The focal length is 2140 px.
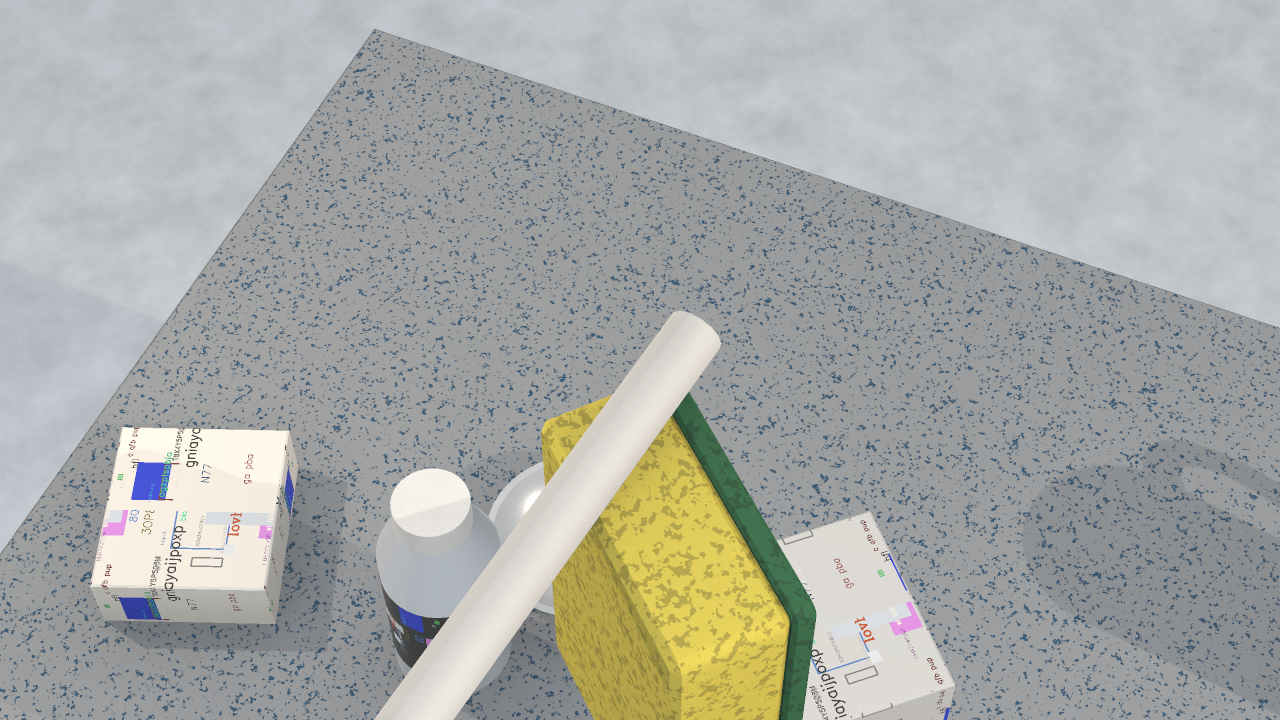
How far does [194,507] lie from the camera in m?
0.895

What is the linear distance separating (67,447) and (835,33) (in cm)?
94.3

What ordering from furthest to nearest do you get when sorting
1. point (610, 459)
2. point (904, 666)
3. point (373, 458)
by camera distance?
point (373, 458) → point (904, 666) → point (610, 459)

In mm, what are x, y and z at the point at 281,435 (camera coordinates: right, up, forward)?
(-153, -32, 915)

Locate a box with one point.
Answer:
(196, 526)

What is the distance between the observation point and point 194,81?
234.3cm

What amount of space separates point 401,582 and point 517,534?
1.178 feet

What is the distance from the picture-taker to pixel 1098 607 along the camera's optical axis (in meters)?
0.899

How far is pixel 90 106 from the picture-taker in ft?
7.622

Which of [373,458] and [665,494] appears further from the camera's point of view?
[373,458]

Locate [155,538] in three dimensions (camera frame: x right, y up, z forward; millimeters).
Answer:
(-200, -74, 886)

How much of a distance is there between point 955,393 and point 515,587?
534mm

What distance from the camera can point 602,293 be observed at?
996mm

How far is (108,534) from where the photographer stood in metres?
0.888

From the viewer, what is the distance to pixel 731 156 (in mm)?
1044

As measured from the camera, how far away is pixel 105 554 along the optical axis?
882 millimetres

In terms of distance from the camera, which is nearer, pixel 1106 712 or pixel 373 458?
pixel 1106 712

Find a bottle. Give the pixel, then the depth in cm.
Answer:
[432, 560], 80.4 cm

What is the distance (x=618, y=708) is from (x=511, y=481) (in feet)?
1.291
